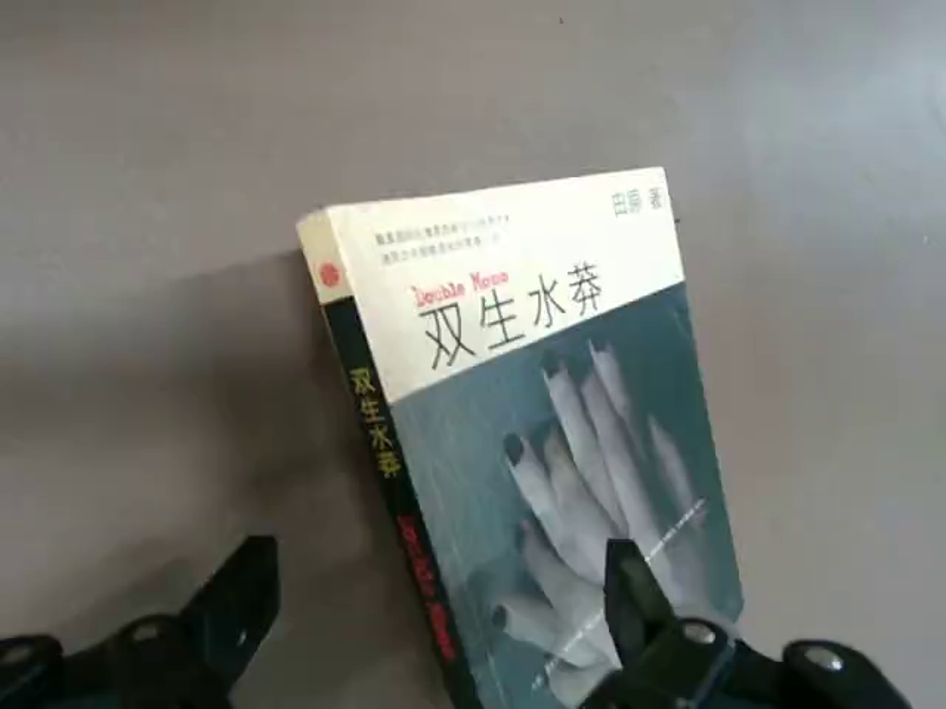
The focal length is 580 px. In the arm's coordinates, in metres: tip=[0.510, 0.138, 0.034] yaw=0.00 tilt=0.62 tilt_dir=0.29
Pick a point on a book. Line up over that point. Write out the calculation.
Book: at (510, 325)
Spot straight below the gripper: (445, 548)
Offset right in the image ≈ 0.026 m
Offset up in the image ≈ 0.062 m
Image right, in the arm's axes = (cos(yaw), sin(yaw)) = (cos(0.00), sin(0.00)) = (1.000, 0.000)
Image up, in the arm's axes = (-sin(yaw), cos(yaw)) = (0.000, 1.000)
Move = offset right × image right + offset up × image up = 0.026 × (1.000, 0.000) + 0.062 × (0.000, 1.000) = (0.026, 0.062) m
Goal = tip + move = (0.510, 0.138) + (0.026, 0.062) = (0.536, 0.200) m
Length of the move = √(0.026² + 0.062²) = 0.067 m
Lined up already (within 0.02 m)? 0.067 ≥ 0.02, so no
